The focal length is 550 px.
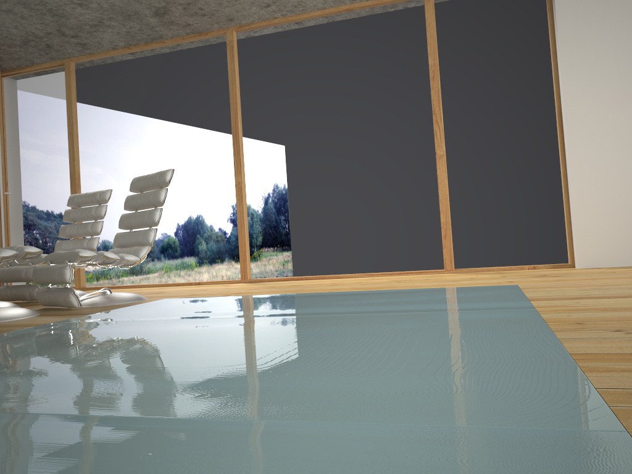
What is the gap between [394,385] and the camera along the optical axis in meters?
1.23

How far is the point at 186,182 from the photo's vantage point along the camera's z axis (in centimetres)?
537

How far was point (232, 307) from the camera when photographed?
308 cm

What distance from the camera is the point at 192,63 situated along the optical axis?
5.38 m

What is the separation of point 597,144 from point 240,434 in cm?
408

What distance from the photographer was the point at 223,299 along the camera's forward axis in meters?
3.65

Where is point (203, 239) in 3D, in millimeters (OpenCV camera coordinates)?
(-1087, 186, 5309)

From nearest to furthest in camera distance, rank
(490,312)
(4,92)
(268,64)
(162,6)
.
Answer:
(490,312) < (162,6) < (268,64) < (4,92)

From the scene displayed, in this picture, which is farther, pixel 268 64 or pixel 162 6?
pixel 268 64

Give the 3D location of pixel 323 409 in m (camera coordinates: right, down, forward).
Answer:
(0.01, 0.37, 1.09)

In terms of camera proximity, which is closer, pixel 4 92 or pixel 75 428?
pixel 75 428

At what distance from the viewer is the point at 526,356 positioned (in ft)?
4.67

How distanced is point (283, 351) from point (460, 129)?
3.43 meters

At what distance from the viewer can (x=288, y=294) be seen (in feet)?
12.1

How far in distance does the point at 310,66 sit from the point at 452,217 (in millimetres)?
1885

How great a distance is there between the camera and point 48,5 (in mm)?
4554

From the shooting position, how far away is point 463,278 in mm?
4072

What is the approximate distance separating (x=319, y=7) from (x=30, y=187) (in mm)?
17723

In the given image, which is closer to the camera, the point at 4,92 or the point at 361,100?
the point at 361,100

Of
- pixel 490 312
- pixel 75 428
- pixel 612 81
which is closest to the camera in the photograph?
pixel 75 428

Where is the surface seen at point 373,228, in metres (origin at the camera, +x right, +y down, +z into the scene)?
(0.50, 0.07, 4.84)

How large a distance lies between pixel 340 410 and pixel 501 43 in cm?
423

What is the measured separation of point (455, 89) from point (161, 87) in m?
2.87
